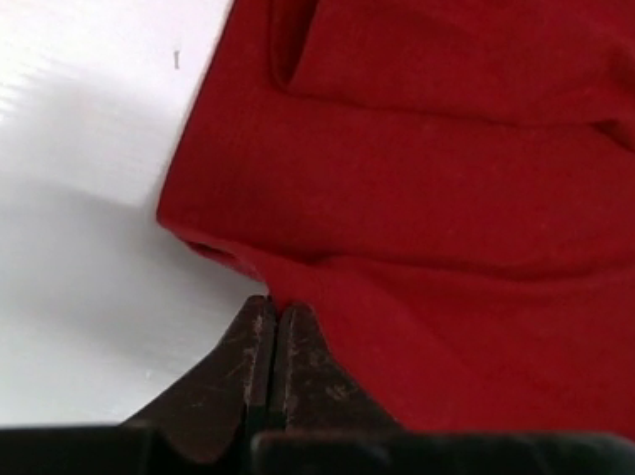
Q: Quick sanity check: the spot at (278, 365) more than 0.07 m out from the camera?
(A) Yes
(B) No
A: (A)
Q: Quick sanity check: the spot at (257, 371) more than 0.2 m out from the camera?
(A) Yes
(B) No
A: (B)
Q: Quick sanity check: the spot at (583, 5) more than 0.6 m out from the camera?
(A) Yes
(B) No
A: (B)
Q: Quick sanity check: the spot at (303, 296) more than 0.5 m out from the camera?
(A) No
(B) Yes
A: (A)
